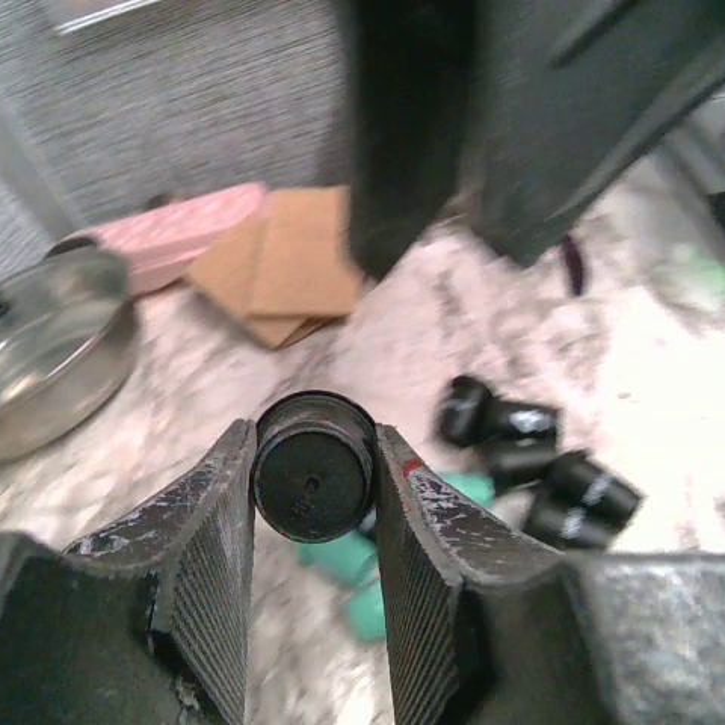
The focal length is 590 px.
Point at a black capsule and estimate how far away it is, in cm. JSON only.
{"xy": [579, 482], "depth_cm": 31.9}
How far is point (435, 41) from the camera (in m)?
0.108
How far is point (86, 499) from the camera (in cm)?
48.3
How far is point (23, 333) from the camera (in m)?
0.653
